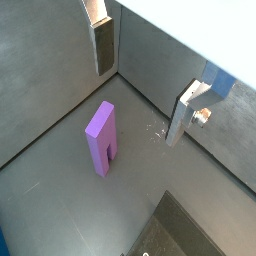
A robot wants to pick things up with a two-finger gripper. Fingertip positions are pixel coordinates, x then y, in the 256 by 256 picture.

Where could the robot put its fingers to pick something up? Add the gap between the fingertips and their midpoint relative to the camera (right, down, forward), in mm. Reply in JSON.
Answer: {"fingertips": [[82, 153], [120, 117]], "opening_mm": 79, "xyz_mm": [-37, 6, 259]}

